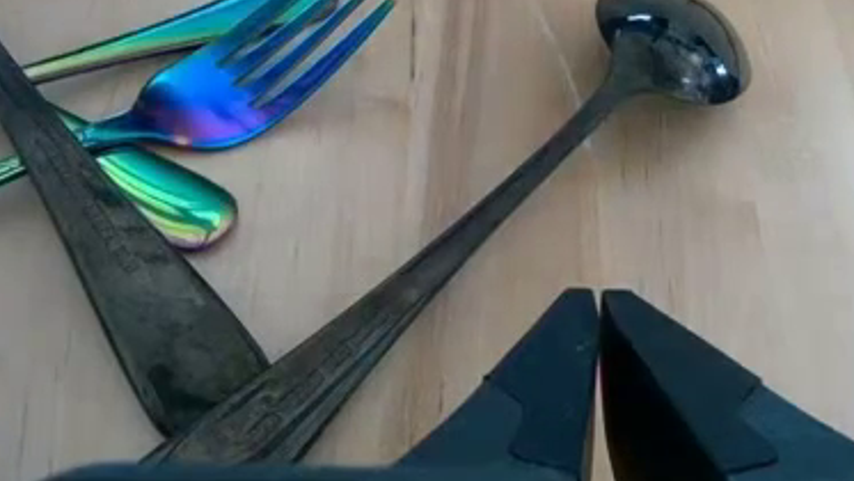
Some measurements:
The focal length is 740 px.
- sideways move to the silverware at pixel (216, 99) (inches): left by 3
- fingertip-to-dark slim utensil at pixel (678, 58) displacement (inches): right by 1, up by 1 and forward by 3
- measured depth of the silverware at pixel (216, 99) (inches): 6
